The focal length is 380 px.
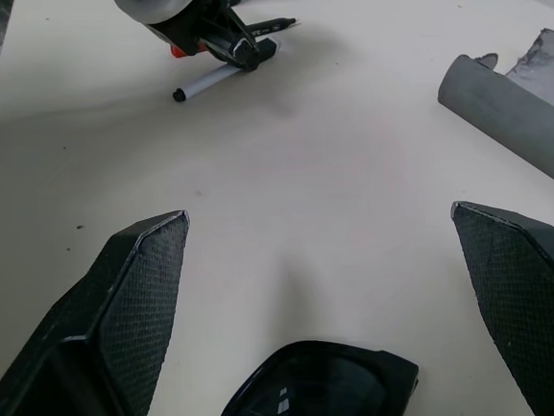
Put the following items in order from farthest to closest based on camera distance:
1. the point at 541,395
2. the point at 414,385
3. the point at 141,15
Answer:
1. the point at 141,15
2. the point at 414,385
3. the point at 541,395

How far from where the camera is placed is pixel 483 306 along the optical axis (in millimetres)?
86

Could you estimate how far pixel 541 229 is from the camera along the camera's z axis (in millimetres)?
72

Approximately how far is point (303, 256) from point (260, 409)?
0.232 ft

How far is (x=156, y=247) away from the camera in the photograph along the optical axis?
0.260ft

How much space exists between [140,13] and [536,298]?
247mm

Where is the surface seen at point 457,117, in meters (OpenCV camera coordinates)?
(0.130, -0.065, 0.271)

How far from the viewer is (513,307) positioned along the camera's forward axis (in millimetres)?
74

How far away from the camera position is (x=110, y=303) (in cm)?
6.1

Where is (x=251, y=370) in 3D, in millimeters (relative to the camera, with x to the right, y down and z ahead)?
(-10, 61, 145)

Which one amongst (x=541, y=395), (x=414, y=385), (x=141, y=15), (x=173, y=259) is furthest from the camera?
(x=141, y=15)

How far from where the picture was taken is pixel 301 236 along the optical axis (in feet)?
0.622

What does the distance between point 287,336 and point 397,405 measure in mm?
47

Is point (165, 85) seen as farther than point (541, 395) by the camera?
Yes

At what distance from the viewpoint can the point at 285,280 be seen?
6.82 inches

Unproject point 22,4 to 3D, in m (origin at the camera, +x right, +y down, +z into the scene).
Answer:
(-0.248, -0.199, 0.369)

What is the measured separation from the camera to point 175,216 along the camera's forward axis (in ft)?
0.306

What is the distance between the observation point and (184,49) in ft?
0.862

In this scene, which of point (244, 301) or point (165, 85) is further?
point (165, 85)

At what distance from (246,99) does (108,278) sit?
0.738 feet

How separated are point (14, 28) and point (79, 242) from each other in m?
0.270

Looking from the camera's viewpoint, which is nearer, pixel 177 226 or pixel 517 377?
pixel 517 377

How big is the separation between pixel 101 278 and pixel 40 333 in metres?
0.012
